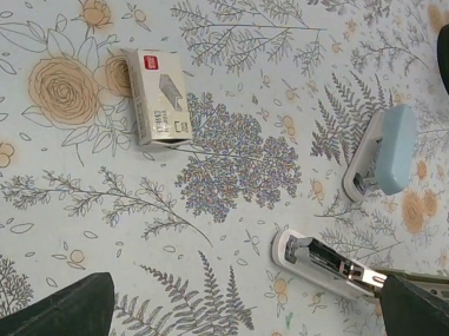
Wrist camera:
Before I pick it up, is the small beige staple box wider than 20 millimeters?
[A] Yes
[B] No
A
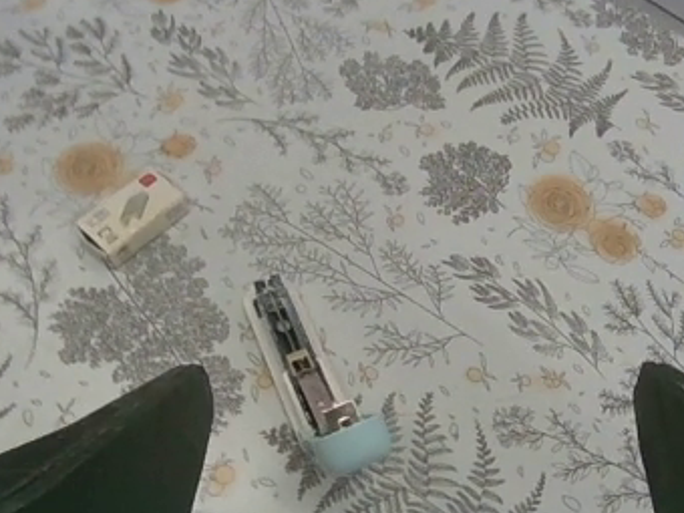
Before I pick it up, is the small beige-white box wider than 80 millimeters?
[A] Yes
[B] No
B
